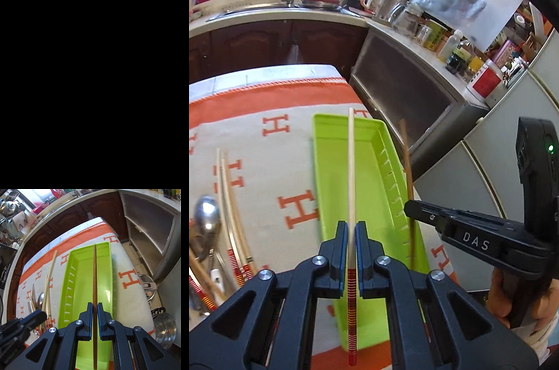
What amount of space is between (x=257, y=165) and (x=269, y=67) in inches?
12.16

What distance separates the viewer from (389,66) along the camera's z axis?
2.037 feet

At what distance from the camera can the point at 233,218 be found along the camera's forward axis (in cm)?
15.6

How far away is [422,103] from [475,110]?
0.651 feet

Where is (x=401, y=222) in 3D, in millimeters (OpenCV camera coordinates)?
(38, 52, 236)

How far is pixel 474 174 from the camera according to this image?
493 mm

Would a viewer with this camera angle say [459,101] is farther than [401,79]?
No

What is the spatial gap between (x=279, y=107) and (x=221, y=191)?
0.183 metres

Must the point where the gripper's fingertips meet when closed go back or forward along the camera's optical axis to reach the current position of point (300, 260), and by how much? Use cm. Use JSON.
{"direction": "forward", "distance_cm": 4.6}

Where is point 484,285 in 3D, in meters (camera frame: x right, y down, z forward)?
(0.422, 0.370, 0.472)

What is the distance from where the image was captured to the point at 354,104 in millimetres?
343

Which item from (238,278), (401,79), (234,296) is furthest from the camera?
(401,79)

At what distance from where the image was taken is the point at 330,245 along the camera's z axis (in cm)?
9.3

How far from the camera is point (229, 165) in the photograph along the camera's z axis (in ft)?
0.592

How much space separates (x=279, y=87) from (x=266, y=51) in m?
0.508

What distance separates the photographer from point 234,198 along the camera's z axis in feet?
0.551

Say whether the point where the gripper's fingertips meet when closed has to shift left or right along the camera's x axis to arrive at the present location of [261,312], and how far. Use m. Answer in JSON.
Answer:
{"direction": "left", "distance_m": 0.023}

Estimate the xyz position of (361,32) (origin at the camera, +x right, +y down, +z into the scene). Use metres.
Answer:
(-0.031, -0.765, 0.631)

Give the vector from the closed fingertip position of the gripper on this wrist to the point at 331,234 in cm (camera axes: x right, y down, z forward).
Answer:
(-3.4, 3.0, 7.4)

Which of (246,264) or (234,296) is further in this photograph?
(246,264)

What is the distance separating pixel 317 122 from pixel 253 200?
144mm

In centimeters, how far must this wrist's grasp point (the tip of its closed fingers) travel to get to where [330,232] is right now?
8.7

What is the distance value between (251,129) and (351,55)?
815 millimetres

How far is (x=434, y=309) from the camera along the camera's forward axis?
0.185 ft

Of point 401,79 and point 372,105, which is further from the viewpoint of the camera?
point 372,105

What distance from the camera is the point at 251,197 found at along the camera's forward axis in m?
0.181

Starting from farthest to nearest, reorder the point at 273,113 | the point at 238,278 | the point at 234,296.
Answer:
the point at 273,113
the point at 238,278
the point at 234,296
